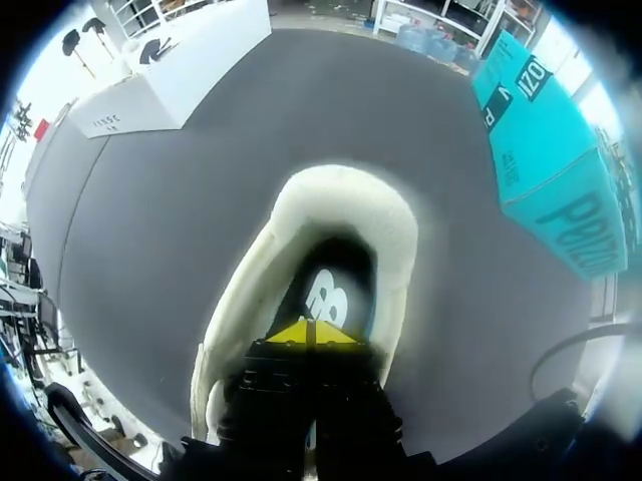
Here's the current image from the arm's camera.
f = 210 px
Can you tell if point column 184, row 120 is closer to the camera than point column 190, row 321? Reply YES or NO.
NO
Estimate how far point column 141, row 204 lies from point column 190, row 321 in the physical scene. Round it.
about 14 centimetres
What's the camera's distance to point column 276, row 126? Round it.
about 19 centimetres
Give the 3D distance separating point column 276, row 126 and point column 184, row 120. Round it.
about 13 centimetres
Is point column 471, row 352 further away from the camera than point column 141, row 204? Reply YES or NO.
NO
